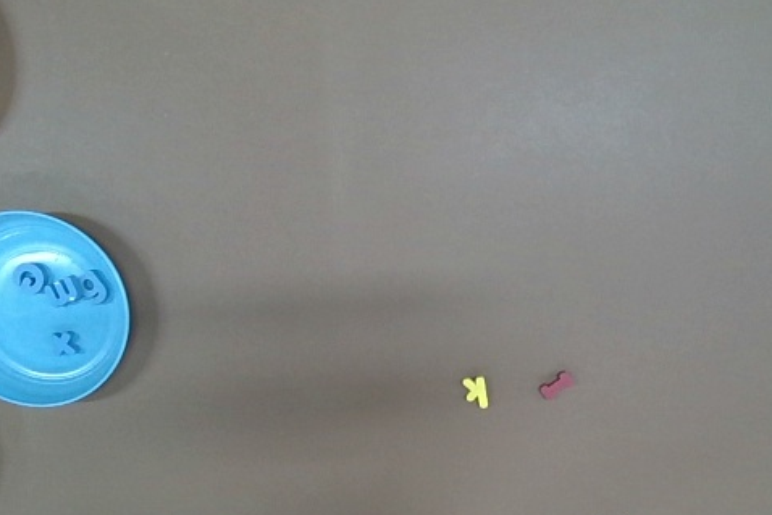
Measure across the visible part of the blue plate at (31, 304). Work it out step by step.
Real span: about 19.7 cm
Opposite edges: (30, 212), (30, 406)
Span in the image = 406 - 212 = 194 px
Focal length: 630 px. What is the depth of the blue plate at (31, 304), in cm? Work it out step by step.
Distance from the camera = focal length * real span / span in the image = 630 * 19.7 / 194 = 64.0 cm
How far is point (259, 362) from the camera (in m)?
0.646
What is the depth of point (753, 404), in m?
0.642
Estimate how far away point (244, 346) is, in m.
0.644
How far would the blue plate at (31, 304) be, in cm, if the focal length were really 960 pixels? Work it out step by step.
Distance from the camera = focal length * real span / span in the image = 960 * 19.7 / 194 = 97.5 cm
